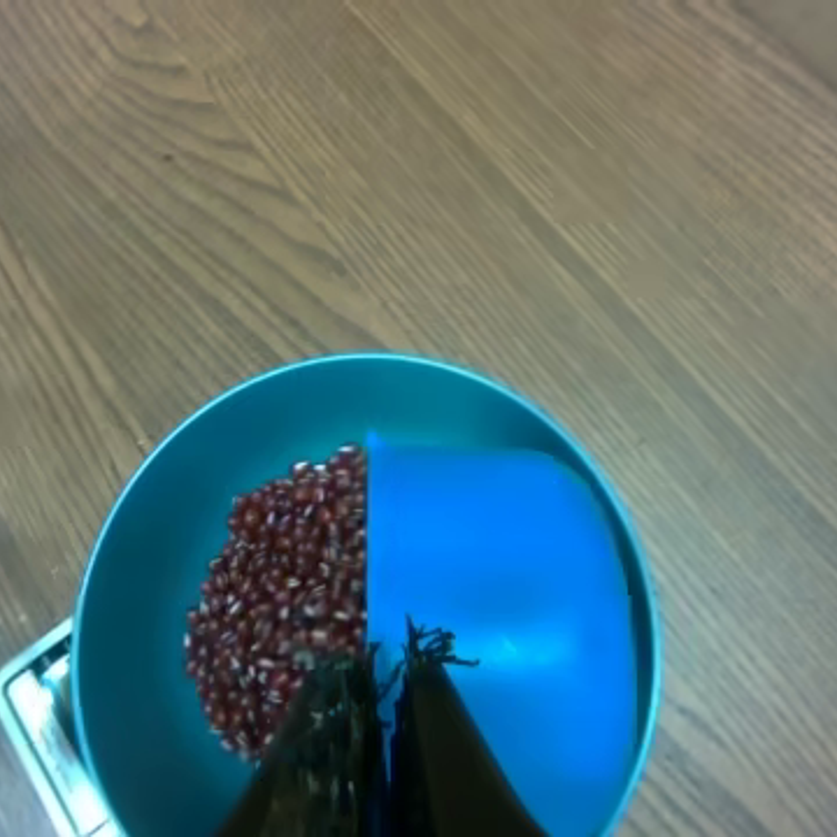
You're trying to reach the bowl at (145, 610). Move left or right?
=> Left.
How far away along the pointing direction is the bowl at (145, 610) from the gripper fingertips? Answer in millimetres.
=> 123 mm.
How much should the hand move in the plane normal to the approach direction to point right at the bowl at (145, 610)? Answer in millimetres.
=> Left: 83 mm, down: 88 mm.
